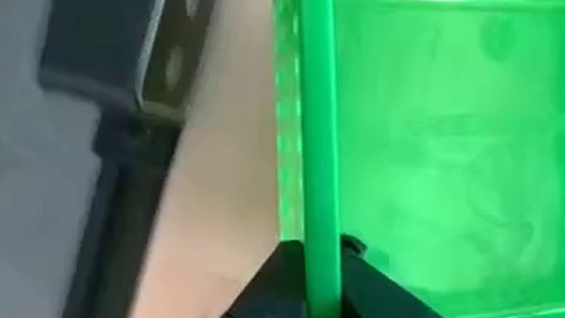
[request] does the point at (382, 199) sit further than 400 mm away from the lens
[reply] No.
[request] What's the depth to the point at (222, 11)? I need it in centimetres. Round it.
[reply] 18 cm.
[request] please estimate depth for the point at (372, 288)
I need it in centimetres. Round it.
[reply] 8 cm.
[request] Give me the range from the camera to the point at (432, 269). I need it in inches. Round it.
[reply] 8 in.
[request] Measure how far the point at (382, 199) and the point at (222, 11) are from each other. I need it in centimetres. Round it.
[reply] 8 cm.
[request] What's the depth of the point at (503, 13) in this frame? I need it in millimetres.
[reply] 197 mm.
